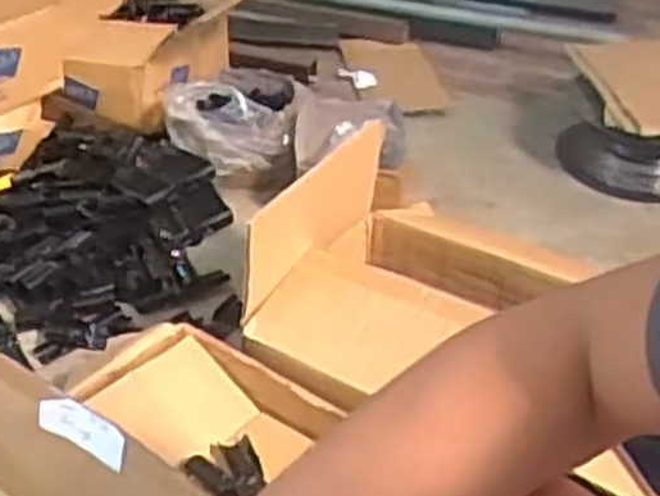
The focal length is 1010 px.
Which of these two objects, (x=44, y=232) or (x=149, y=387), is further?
(x=44, y=232)

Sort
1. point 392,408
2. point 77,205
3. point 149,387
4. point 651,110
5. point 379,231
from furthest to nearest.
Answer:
point 651,110
point 77,205
point 379,231
point 149,387
point 392,408

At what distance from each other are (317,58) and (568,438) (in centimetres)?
146.0

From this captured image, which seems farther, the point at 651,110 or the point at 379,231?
the point at 651,110

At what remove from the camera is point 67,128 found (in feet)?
5.310

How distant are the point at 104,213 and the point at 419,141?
1.801ft

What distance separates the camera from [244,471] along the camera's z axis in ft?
3.214

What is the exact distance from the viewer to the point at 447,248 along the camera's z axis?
1225 millimetres

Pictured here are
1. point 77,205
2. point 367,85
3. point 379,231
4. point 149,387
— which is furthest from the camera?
point 367,85

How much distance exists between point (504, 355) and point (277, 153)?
1.073 meters

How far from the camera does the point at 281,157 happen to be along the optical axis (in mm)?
1507

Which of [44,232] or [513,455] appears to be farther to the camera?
[44,232]

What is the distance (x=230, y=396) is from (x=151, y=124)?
731 mm

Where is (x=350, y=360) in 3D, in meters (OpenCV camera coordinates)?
(0.020, 0.113, 1.017)

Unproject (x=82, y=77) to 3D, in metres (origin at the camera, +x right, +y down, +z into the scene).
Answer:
(-0.389, -0.268, 1.579)

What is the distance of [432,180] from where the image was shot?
1545 millimetres

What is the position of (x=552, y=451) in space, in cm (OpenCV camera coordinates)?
(9.9, 9.1, 45.9)

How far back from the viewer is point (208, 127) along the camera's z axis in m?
1.476

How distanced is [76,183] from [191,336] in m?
0.443

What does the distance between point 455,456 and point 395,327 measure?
0.598 meters

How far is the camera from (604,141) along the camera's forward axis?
1.568 metres

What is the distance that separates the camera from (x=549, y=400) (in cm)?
45.3

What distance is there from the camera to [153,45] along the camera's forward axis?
1580 millimetres
